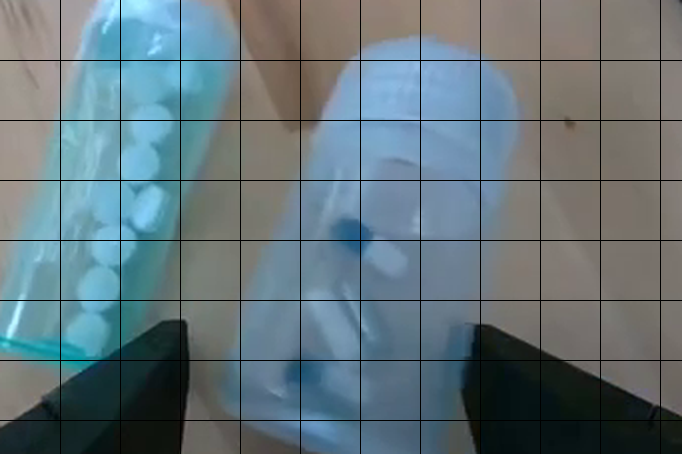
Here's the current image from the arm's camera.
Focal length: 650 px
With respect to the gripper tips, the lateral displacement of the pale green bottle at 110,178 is 3.8 cm to the left.
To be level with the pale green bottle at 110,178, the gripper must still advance 1.0 cm.
